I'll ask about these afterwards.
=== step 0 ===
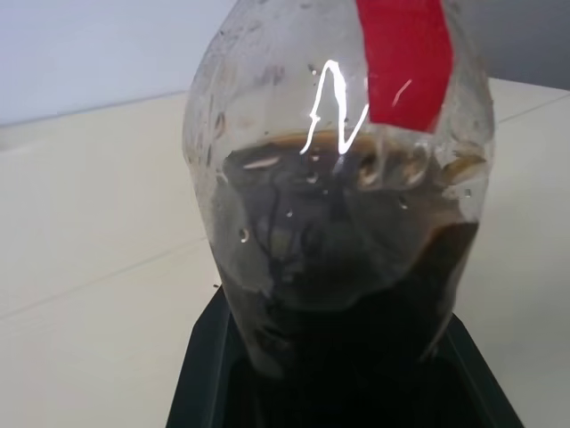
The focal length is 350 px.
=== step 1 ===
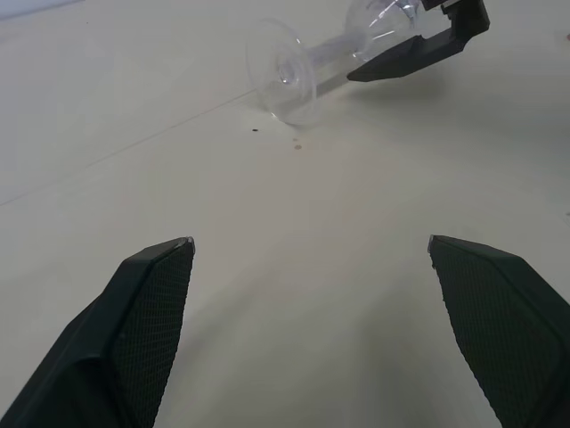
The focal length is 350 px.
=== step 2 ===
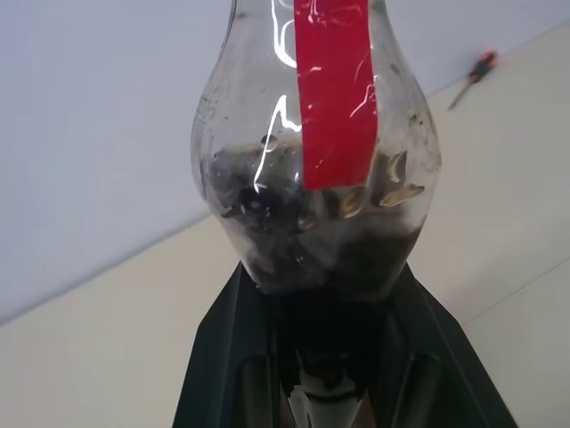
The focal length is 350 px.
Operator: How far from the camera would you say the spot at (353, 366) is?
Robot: 2.8 inches
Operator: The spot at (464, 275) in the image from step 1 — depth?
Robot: 3.3 inches
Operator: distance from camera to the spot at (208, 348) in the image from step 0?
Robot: 2.5 inches
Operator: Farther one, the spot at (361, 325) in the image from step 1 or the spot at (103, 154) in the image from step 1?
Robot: the spot at (103, 154) in the image from step 1
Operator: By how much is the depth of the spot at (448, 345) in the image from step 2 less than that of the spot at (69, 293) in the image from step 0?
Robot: 5.1 inches
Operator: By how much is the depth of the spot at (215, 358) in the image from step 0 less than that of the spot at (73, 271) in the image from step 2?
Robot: 18.3 inches
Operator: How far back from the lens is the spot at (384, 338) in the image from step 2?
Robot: 2.6 inches
